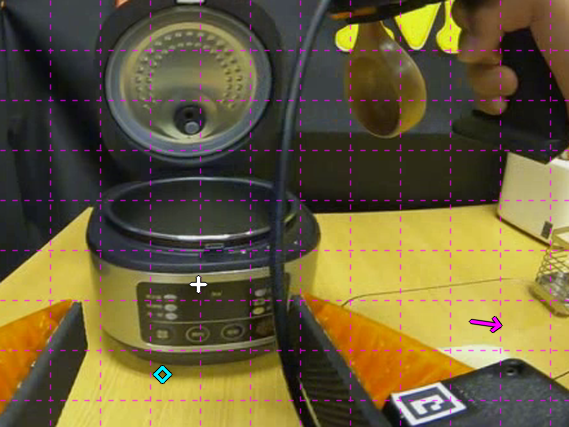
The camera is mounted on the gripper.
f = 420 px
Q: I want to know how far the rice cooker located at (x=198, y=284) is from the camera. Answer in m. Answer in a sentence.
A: In this image, the depth of the rice cooker located at (x=198, y=284) is roughly 0.307 m.
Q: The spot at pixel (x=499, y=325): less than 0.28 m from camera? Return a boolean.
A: False
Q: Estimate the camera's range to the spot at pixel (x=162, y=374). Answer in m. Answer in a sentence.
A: The camera sees the spot at pixel (x=162, y=374) at a depth of 0.342 m.
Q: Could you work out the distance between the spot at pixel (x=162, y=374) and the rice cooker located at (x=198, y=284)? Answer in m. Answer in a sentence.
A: The vector from the spot at pixel (x=162, y=374) to the rice cooker located at (x=198, y=284) has a length of 0.121 m.
